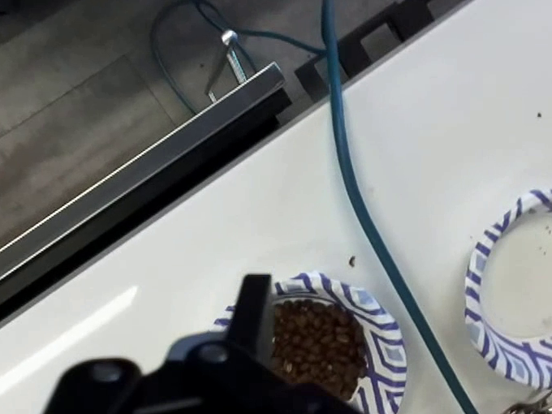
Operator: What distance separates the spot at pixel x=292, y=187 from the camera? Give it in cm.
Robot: 42.2
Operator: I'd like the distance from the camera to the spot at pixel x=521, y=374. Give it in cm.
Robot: 42.3
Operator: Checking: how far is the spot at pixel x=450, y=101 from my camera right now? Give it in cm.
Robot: 43.1
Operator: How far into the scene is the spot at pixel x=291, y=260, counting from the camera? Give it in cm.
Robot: 42.7
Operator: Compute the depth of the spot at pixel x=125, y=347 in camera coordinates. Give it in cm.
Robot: 41.9
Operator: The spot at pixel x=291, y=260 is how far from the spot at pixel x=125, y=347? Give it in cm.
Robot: 13.1
